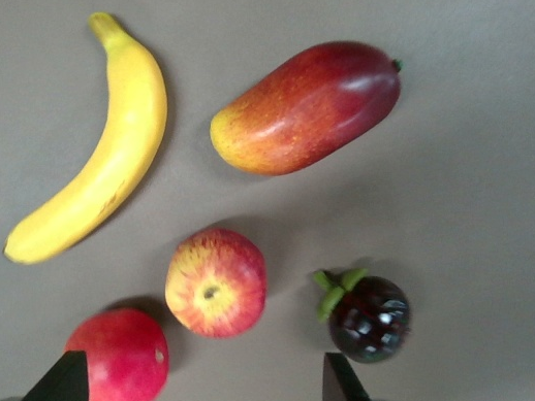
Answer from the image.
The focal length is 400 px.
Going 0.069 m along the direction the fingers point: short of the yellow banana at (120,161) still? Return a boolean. True
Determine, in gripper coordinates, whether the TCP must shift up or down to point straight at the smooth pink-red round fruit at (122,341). Down
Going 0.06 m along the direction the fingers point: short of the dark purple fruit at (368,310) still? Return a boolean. True
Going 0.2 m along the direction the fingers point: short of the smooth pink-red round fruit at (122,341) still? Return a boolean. False
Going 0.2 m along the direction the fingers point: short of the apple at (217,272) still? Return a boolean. False
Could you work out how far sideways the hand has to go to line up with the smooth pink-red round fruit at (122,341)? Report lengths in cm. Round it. Left: 6 cm
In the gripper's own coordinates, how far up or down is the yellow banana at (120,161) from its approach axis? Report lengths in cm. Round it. Up: 9 cm
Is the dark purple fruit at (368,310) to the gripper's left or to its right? Right
